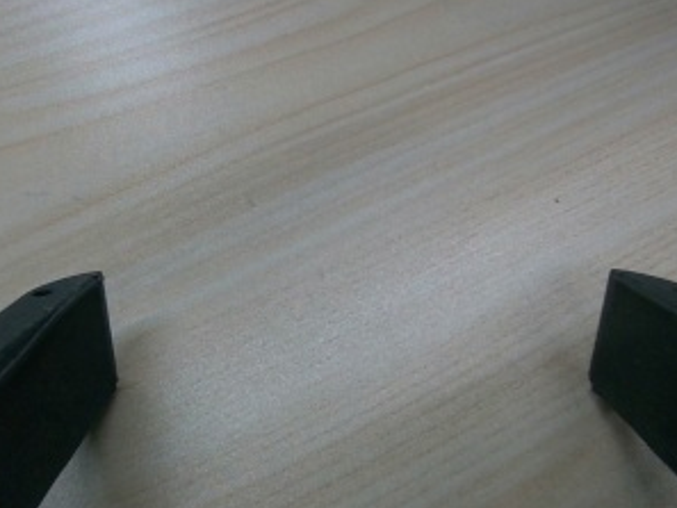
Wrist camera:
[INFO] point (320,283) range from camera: 13.3 cm
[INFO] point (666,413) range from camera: 8.1 cm
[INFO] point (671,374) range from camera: 8.0 cm
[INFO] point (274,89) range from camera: 16.5 cm
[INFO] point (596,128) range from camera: 16.2 cm
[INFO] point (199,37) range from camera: 17.6 cm
